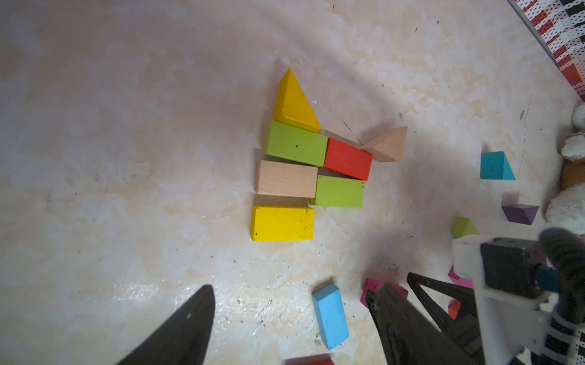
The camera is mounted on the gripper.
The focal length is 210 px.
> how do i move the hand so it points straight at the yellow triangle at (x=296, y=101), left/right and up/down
1 mm right, 64 mm up
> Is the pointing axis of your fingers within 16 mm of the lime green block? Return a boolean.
false
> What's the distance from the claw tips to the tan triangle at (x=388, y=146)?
184 mm
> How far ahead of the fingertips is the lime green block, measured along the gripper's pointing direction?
129 mm
